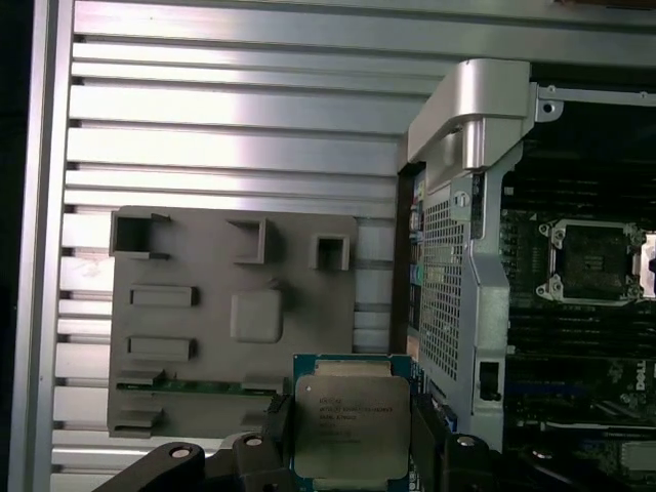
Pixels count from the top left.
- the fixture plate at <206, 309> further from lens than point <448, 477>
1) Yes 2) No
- 1
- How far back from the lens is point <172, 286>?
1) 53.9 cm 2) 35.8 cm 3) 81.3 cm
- 2
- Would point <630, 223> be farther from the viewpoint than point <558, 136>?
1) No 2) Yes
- 2
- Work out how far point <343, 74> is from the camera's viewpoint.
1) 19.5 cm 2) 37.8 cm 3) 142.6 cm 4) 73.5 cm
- 2
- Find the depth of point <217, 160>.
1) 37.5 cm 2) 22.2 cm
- 1
